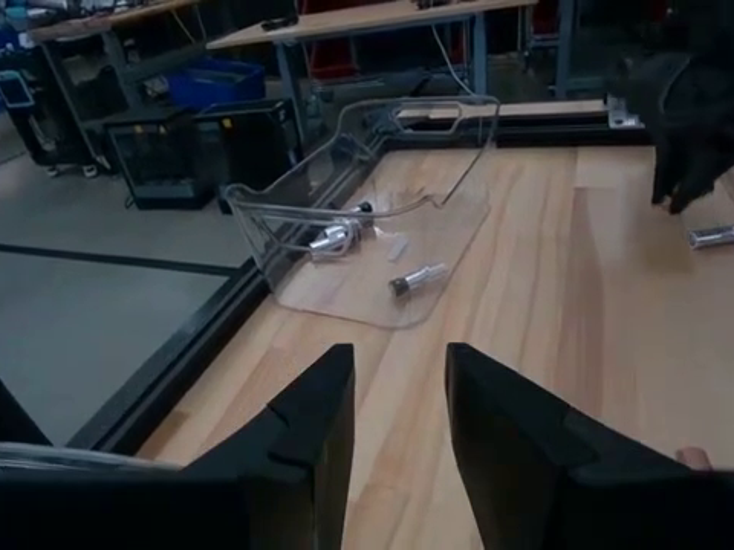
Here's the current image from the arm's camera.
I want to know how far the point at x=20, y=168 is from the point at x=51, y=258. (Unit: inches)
Close to 81.5 inches.
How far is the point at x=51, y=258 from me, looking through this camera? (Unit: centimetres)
Around 254.5 centimetres.
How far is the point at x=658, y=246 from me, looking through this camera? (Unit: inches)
16.7 inches.
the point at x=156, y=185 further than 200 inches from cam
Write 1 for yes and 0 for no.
0
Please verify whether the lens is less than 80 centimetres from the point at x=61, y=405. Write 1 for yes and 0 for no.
0
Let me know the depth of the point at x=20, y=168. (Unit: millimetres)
It's 4009 millimetres away.
